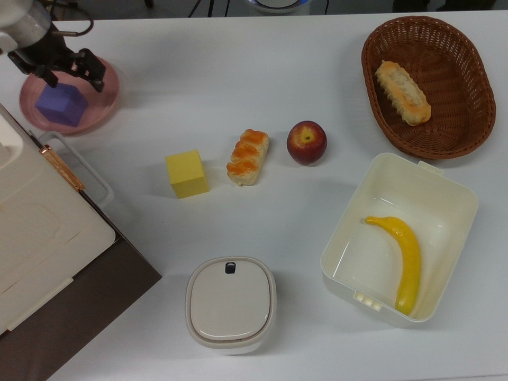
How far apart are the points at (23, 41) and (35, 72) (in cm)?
15.0
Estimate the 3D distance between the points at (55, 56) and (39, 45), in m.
0.037
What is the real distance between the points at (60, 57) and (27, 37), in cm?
8.3
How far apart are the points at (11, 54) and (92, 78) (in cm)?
12.7
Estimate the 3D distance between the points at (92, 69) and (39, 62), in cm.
7.9
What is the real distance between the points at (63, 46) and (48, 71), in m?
0.122
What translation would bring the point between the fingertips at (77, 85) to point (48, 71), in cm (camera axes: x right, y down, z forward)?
-4.2, -2.1, -2.1
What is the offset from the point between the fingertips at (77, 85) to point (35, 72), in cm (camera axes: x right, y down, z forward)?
-5.0, -1.1, -5.0
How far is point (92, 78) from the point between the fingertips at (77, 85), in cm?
7.2
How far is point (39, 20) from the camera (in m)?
0.703
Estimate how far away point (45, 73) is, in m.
0.858
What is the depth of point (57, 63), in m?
0.797
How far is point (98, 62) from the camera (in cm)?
82.1
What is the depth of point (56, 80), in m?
0.892
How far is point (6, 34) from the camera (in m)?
0.684
